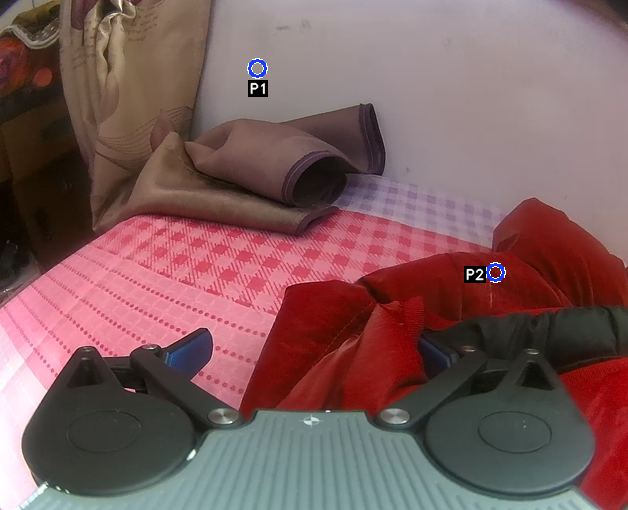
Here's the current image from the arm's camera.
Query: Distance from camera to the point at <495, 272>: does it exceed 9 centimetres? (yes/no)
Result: Yes
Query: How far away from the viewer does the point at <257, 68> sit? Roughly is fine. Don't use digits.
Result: Thirty-seven centimetres
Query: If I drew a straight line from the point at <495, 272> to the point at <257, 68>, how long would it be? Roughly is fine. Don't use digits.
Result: Forty-two centimetres
